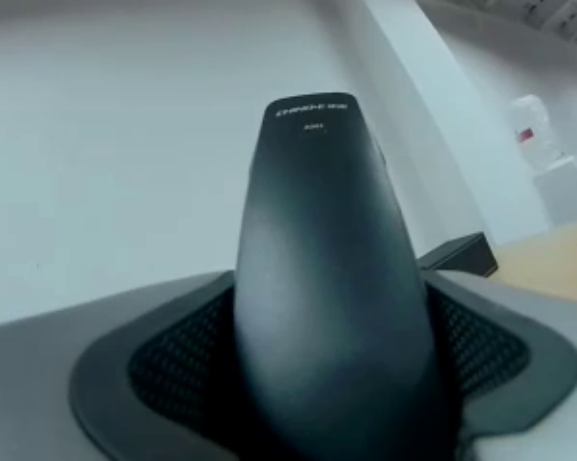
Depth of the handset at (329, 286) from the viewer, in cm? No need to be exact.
10 centimeters.
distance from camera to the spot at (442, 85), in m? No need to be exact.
1.22 meters.
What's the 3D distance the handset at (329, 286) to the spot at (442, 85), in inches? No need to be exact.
61 inches.
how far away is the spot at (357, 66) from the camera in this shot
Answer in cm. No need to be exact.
142 centimeters.
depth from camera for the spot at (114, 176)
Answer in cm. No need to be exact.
100 centimeters.
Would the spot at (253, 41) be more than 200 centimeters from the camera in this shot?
Nope.
